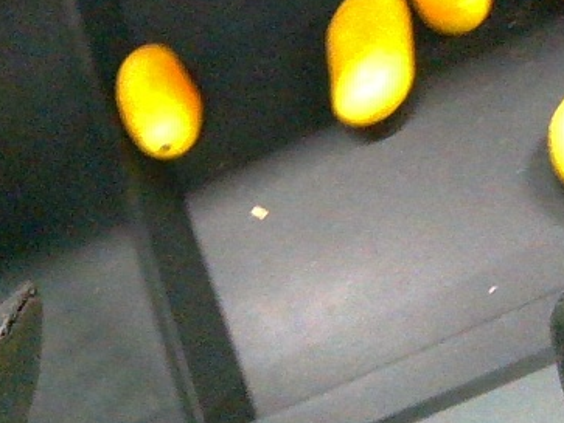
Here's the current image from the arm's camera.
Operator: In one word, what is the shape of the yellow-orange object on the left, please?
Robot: Oval
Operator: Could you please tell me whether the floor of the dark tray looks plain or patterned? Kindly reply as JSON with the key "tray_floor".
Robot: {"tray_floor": "plain"}
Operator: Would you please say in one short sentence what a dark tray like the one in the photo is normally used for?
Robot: It is normally used for holding or carrying items.
Operator: From the jaws, how far left or right is the yellow-orange mango located at (159, 101), in cm?
Robot: Left 8 centimeters
